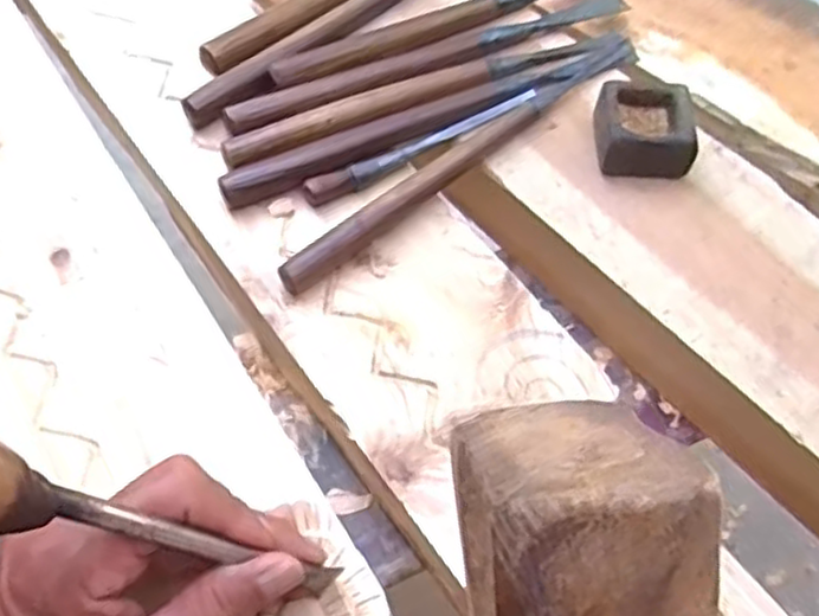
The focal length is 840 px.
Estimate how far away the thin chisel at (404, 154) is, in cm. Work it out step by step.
Opposite edges: (303, 190), (534, 97)
Actual span ~ 13.7 cm
Apparent span = sqrt((534 - 303)**2 + (190 - 97)**2) = 249 px
Depth = focal length * actual span / apparent span = 840 * 13.7 / 249 = 46.2 cm
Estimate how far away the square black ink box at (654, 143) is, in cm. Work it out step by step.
Opposite edges: (593, 129), (696, 129)
Actual span ~ 5.6 cm
Apparent span = 696 - 593 = 103 px
Depth = focal length * actual span / apparent span = 840 * 5.6 / 103 = 45.7 cm
